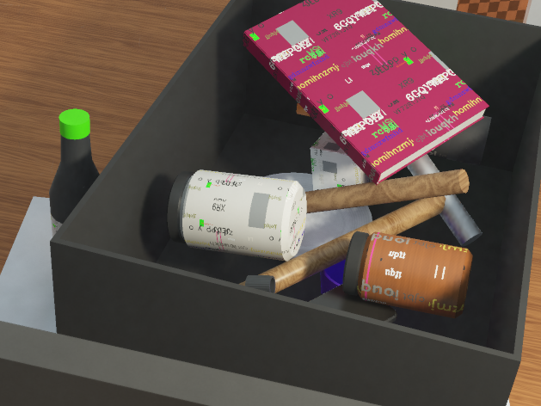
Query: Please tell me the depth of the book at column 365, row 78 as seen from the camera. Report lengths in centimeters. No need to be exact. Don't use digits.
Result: One hundred eleven centimetres.
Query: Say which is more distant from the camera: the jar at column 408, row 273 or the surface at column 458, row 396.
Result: The jar at column 408, row 273.
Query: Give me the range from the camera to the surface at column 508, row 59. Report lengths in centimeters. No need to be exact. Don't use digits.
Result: One hundred twenty-seven centimetres.
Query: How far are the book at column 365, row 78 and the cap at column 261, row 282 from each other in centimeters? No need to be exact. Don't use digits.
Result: Twenty-eight centimetres.
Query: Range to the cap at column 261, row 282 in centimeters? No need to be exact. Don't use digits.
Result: Ninety-seven centimetres.
